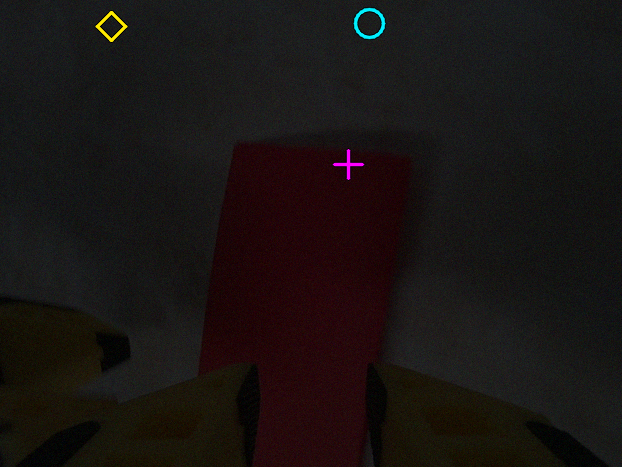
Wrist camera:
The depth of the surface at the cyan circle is fifteen centimetres.
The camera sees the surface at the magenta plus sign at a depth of fourteen centimetres.
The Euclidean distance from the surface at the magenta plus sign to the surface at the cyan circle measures six centimetres.
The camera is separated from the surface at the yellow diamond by twenty-five centimetres.
